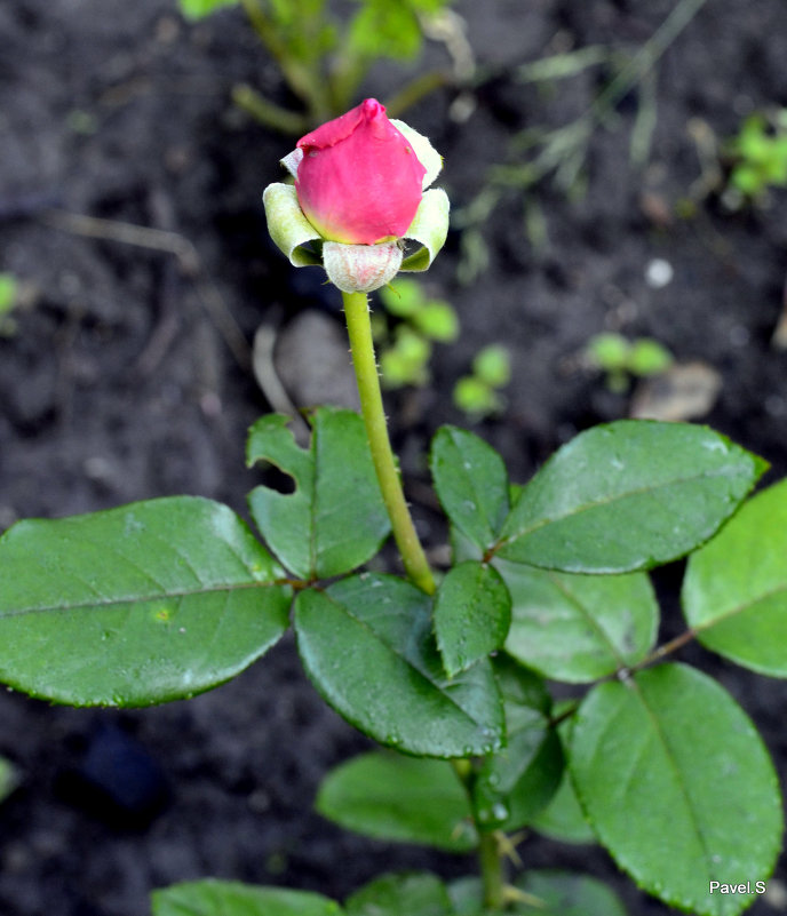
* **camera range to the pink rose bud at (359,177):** 24.4 cm
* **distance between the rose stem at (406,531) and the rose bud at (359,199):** 8.0 cm
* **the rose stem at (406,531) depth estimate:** 29.3 cm
